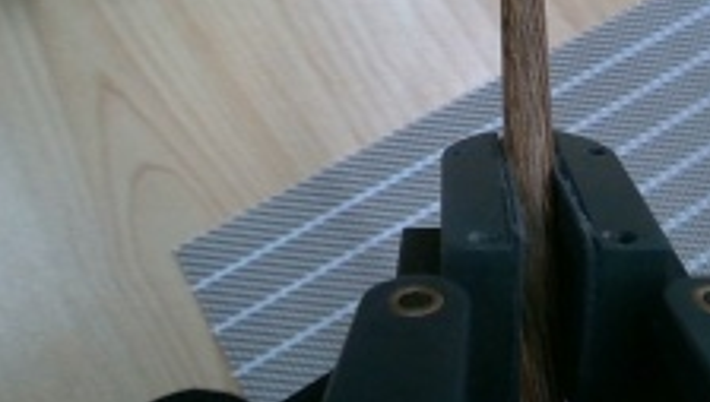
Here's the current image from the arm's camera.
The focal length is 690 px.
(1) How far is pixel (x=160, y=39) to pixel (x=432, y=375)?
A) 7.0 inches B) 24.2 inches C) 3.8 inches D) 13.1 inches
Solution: A
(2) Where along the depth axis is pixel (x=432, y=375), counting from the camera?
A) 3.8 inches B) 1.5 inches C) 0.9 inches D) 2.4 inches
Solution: D
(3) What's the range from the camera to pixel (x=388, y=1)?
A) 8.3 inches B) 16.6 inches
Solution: A
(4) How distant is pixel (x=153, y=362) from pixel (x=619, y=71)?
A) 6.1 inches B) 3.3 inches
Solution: A
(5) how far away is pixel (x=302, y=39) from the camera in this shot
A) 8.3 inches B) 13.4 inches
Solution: A
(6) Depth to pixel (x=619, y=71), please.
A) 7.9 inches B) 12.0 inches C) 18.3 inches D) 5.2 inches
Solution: A
